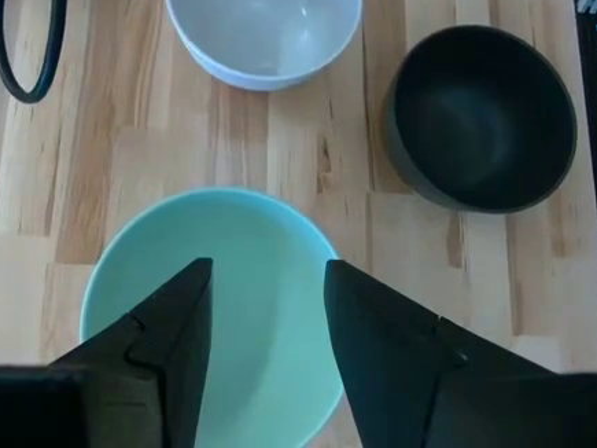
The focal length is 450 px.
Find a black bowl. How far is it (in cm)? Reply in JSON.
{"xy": [478, 124], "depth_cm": 40.0}
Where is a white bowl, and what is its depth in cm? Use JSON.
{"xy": [265, 15], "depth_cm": 40.3}
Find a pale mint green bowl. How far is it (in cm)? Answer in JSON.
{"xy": [201, 227], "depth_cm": 25.8}
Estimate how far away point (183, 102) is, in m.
0.396
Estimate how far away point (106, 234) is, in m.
0.368
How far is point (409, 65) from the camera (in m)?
0.352
